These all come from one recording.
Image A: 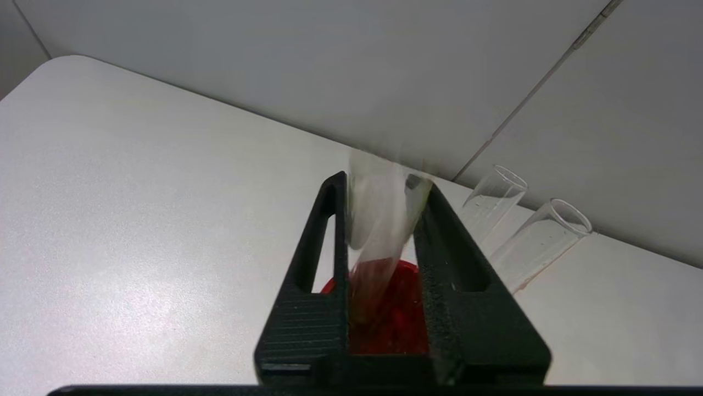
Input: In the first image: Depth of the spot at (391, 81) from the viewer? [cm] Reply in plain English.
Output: The camera is 26.8 cm from the spot at (391, 81).
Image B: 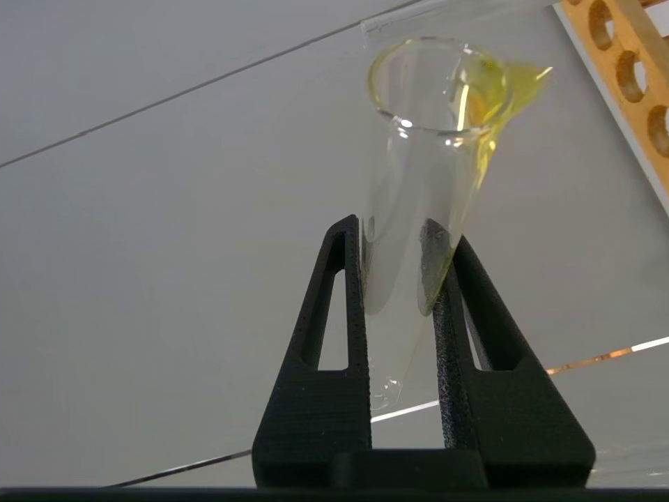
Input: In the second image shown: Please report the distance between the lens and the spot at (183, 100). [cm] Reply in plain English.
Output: I'd estimate 52.8 cm.
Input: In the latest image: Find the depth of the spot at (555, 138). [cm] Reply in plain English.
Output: I'd say 39.7 cm.
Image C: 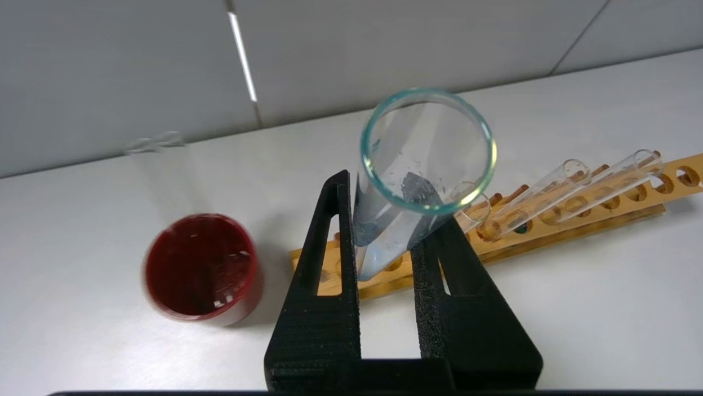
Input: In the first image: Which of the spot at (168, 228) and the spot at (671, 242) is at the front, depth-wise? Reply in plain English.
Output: The nearer one is the spot at (168, 228).
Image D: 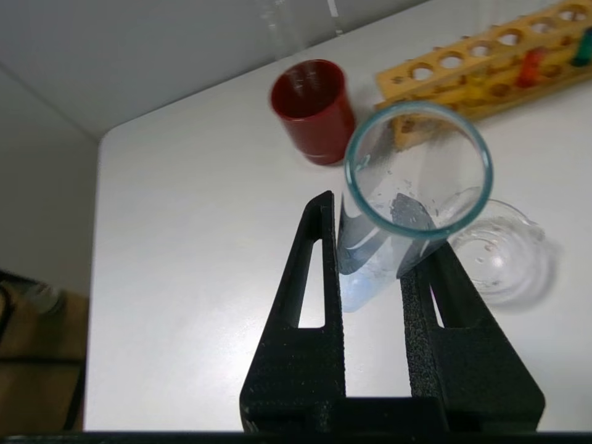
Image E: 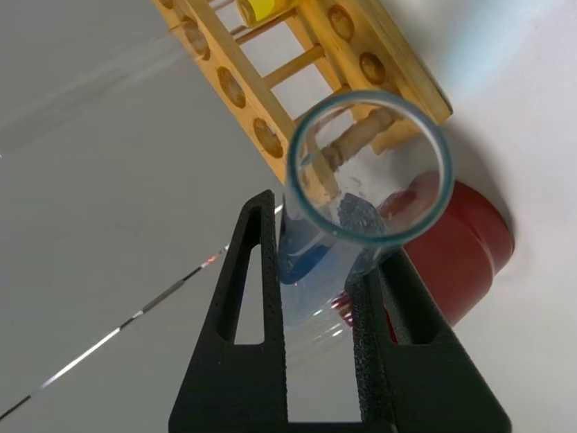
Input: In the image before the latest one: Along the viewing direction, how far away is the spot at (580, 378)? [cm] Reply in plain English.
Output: It's roughly 29.6 cm from the lens.
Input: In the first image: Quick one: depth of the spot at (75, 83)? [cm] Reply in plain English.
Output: That's 31.5 cm.
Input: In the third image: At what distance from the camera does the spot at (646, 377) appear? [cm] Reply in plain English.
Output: Around 34.5 cm.
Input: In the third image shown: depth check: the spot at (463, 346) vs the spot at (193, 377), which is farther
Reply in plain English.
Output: The spot at (193, 377).
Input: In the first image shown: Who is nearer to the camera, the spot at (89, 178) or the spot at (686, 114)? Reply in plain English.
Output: The nearer one is the spot at (686, 114).
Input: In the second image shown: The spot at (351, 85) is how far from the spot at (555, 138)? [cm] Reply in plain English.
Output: Looks like 21.2 cm.
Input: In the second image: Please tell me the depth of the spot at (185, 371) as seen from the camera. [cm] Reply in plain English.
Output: The camera is 43.7 cm from the spot at (185, 371).
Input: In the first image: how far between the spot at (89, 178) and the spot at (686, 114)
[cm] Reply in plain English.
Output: About 43.0 cm apart.
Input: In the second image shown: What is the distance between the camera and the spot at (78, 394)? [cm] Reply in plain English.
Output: The camera is 45.8 cm from the spot at (78, 394).
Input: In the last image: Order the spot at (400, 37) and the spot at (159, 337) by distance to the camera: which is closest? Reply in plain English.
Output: Closer: the spot at (400, 37)
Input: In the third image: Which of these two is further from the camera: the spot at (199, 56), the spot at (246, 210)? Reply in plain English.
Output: I think the spot at (246, 210).
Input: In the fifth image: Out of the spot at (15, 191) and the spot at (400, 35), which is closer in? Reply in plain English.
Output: That's the spot at (400, 35).
